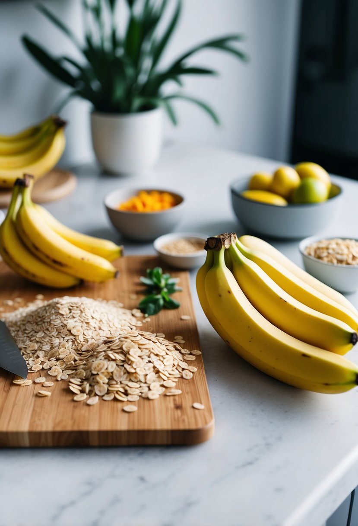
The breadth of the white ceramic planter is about fifteen centimetres.
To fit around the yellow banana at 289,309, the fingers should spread four centimetres.
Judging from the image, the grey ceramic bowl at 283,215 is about seventeen centimetres long.
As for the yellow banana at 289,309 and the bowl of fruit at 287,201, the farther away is the bowl of fruit.
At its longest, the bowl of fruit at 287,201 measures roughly eighteen centimetres.
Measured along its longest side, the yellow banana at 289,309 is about twenty centimetres.
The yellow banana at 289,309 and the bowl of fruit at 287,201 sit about thirty-eight centimetres from each other.
